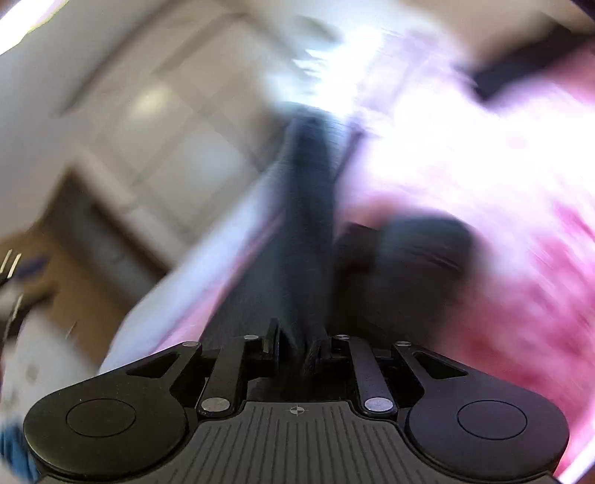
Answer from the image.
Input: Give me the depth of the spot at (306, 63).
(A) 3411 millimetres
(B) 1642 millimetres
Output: (B)
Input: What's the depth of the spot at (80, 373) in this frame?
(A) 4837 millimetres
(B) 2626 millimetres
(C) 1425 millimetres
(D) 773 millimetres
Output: (C)
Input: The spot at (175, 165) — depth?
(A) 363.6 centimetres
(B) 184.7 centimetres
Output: (B)
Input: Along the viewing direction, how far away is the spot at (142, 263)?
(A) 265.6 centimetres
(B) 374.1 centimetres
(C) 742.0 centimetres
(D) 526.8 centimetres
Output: (A)
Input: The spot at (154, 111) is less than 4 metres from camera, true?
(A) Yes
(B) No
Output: (A)
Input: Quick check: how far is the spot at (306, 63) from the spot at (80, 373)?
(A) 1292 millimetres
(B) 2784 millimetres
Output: (B)
